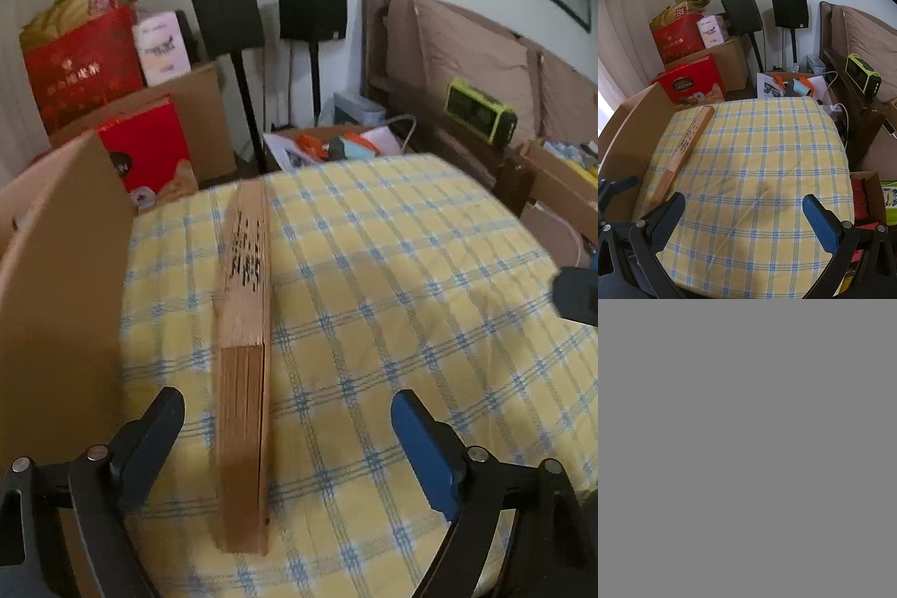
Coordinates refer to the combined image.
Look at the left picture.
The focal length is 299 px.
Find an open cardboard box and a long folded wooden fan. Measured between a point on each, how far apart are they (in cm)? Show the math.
Open cardboard box: at (42, 309), depth: about 11.5 cm
Long folded wooden fan: at (245, 348), depth: about 17.7 cm
Offset in the image plane: about 10.3 cm
Depth offset = 17.7 - 11.5 = 6.2 cm
Total distance = sqrt(offset in the image plane^2 + depth offset^2) = sqrt(10.3^2 + 6.2^2) = 12.0 cm
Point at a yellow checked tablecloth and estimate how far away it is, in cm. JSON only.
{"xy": [409, 309], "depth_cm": 19.4}
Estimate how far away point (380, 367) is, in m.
0.174
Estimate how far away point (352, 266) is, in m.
0.220
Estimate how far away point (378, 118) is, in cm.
70.1
